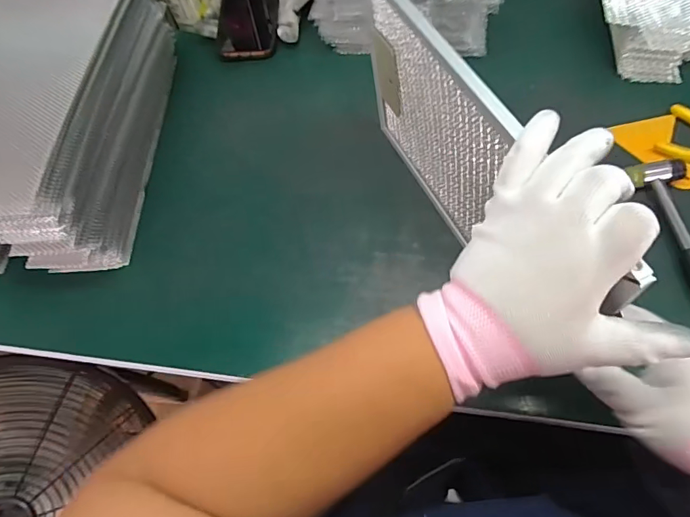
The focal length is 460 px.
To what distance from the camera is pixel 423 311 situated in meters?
0.27

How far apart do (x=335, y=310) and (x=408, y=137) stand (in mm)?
206

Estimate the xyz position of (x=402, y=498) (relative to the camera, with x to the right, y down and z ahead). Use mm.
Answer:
(50, 206, 398)

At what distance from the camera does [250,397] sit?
27.2cm

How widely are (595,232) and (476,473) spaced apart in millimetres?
292

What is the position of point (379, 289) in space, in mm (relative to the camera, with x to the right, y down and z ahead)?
(36, 31, 467)

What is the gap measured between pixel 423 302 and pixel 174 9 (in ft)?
2.03

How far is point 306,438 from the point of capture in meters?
0.26

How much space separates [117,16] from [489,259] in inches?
20.65

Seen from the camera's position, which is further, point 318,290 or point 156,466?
point 318,290

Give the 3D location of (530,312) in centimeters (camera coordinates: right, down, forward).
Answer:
(9.8, 2.9, 23.8)

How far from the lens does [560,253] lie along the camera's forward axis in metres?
0.23

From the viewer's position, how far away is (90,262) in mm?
490

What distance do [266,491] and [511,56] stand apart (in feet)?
1.96

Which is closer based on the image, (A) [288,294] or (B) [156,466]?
(B) [156,466]

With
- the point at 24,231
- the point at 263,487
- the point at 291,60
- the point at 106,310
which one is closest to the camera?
the point at 263,487

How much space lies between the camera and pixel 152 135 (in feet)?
1.93

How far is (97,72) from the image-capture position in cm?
51.0

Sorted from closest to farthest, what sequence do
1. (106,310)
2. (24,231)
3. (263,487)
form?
1. (263,487)
2. (24,231)
3. (106,310)

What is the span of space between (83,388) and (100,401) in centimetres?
3.6

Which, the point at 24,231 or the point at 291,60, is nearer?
the point at 24,231

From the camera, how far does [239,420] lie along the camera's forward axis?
266 millimetres

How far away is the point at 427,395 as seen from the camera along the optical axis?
0.26 metres
